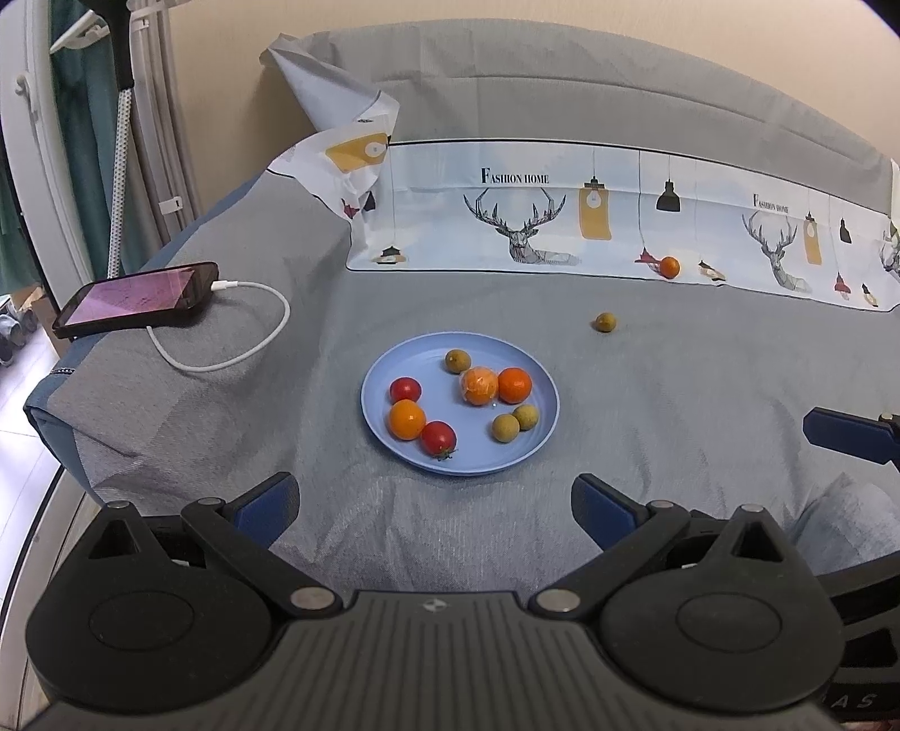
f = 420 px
I'd like to know the width of the stray orange near column 404, row 417.
Answer:
3.5 cm
Does the blue plate near column 417, row 359 or the phone near column 170, row 295 sit farther from the camera?
Answer:
the blue plate
